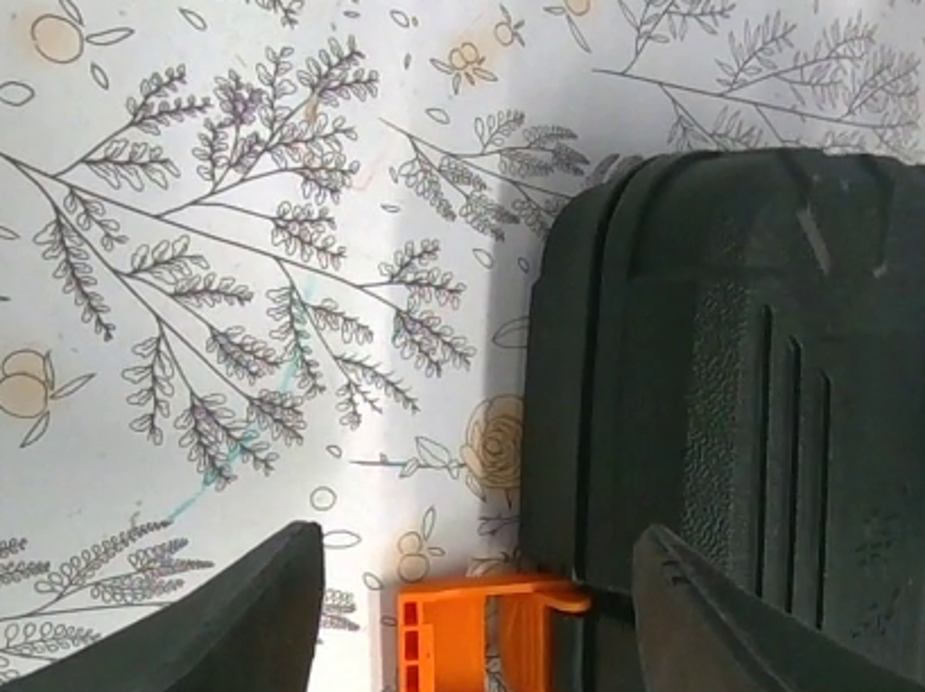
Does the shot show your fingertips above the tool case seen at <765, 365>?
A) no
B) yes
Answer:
A
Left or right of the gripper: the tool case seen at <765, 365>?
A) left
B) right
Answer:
B
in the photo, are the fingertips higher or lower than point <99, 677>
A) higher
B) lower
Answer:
A
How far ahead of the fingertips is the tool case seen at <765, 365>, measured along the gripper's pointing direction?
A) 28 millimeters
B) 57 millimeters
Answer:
B
